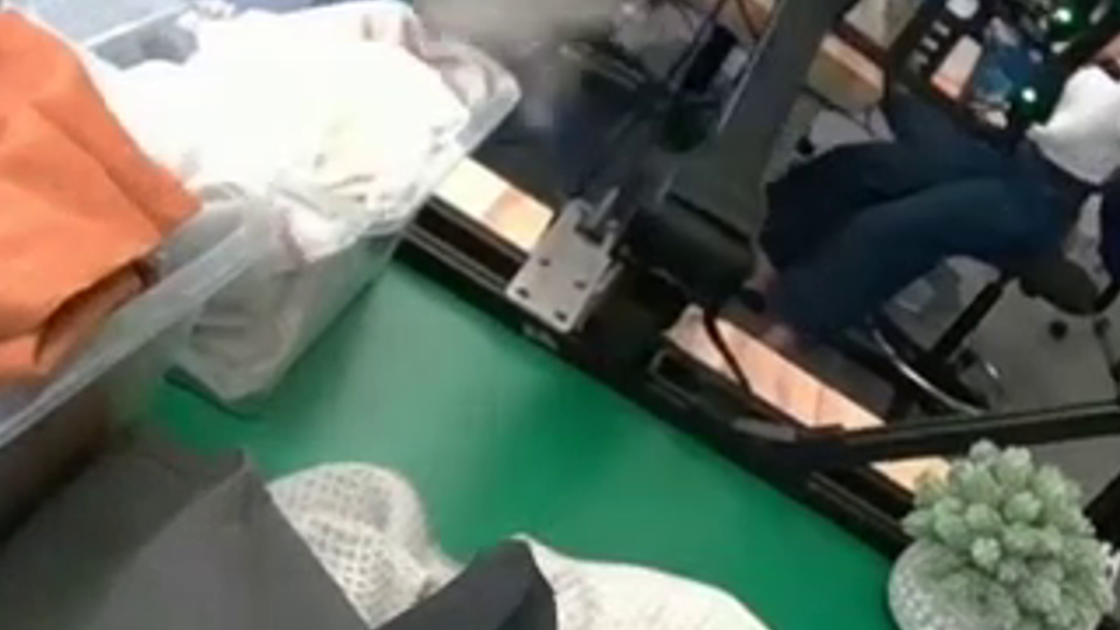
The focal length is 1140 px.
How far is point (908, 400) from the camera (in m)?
2.869
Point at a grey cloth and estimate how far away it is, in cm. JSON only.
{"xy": [148, 614], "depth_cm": 47.1}
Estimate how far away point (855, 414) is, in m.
0.964
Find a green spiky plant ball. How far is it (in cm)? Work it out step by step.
Position in the image: (1020, 565)
Opposite edges: (946, 471), (1084, 625)
Span in pixels = sqrt((1084 - 946)^2 + (625 - 471)^2) = 207 px
Physical span ≈ 15.8 cm
Depth = focal length * physical span / span in pixels = 1140 * 15.8 / 207 = 87.0 cm
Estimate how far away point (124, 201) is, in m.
0.401
